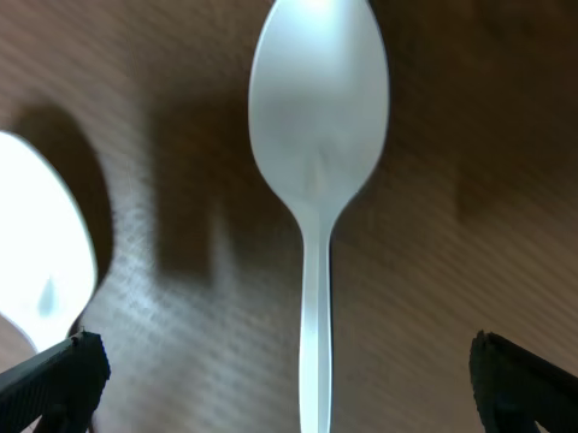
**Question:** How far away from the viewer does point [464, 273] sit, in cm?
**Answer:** About 13.3 cm

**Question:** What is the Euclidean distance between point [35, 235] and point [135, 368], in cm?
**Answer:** About 5.7 cm

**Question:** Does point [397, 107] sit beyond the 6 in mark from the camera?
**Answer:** Nope

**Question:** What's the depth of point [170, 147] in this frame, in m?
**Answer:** About 0.118 m

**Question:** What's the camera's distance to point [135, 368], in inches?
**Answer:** About 5.4 in

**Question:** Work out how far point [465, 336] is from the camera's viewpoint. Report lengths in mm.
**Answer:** About 140 mm

